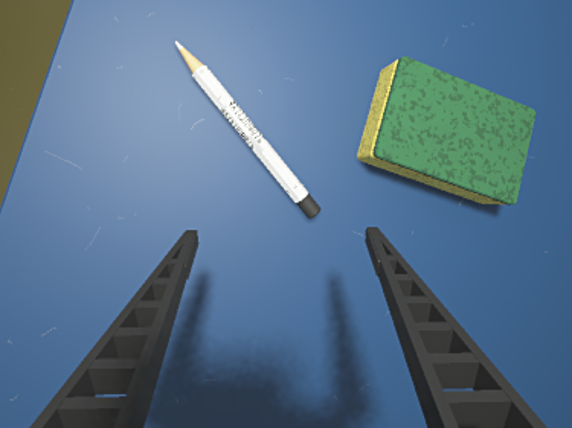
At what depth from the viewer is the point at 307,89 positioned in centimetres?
27.1

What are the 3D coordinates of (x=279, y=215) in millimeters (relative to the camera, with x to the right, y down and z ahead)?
(-5, -1, 272)

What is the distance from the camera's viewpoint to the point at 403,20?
0.936 feet

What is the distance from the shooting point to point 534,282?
32.1 centimetres

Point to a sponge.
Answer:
(447,133)

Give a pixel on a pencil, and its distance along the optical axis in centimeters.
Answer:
[250,134], 25.4 centimeters

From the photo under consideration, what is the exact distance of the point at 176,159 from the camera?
0.25 metres

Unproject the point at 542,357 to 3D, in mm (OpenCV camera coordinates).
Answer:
(191, 105, 325)

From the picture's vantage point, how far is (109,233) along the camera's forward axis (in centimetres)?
24.8

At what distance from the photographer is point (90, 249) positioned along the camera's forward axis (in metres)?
0.25

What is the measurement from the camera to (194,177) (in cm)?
25.7

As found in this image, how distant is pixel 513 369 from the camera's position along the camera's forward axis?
319mm
